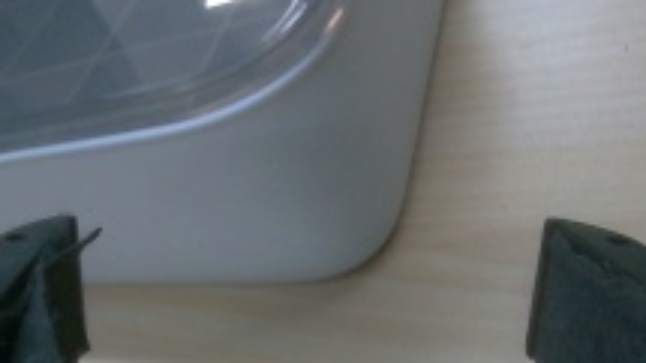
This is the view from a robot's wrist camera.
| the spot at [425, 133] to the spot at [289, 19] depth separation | 8.3 cm. |
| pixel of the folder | No folder in view. |
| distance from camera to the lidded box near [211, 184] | 18.5 cm. |
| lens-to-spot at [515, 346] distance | 18.2 cm. |
